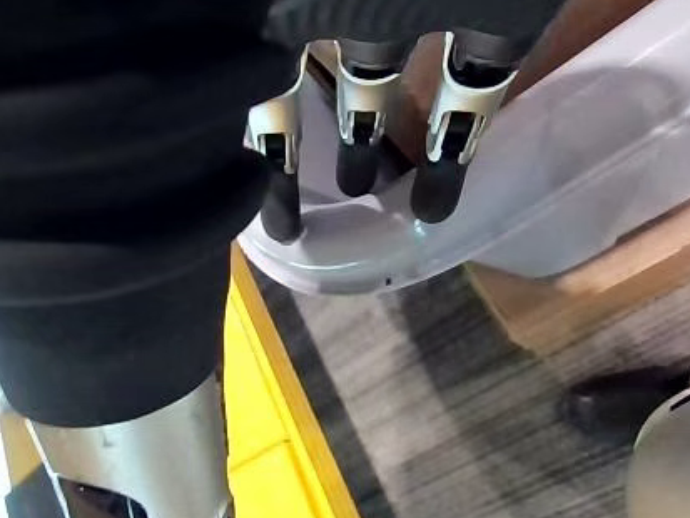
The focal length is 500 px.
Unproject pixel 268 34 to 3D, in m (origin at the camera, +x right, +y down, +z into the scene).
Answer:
(-0.012, -0.033, 0.078)

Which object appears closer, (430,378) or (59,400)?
(59,400)

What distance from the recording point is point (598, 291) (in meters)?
0.43

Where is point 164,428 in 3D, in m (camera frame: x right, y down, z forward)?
(-0.035, 0.033, 0.093)

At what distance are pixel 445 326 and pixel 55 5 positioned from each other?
63.6cm

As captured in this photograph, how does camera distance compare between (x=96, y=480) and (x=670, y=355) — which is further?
(x=670, y=355)

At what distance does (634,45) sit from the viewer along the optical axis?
0.16 m

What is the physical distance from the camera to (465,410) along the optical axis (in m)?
0.63

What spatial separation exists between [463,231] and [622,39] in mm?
67

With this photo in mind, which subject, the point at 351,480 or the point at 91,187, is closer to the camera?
the point at 91,187

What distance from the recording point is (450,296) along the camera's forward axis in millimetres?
665

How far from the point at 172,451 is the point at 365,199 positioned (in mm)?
110

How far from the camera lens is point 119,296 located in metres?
0.07

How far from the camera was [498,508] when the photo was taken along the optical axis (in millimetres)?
587

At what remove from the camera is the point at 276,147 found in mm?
155

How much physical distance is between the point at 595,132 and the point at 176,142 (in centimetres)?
13.6

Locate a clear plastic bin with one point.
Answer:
[595, 167]

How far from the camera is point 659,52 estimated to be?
0.15 m
